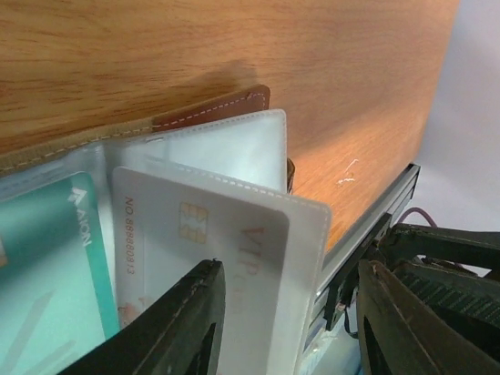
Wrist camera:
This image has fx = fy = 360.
To touch the pale VIP credit card located at 173,225 and then the teal card located at 57,306, should the gripper travel to the right or left?
Answer: left
If this image were split down the middle into two tiles, which tile would lack the teal card located at 57,306, left or right?
Answer: right
After spinning the image half a turn, is the pale VIP credit card located at 173,225 on the right-hand side?
Answer: yes
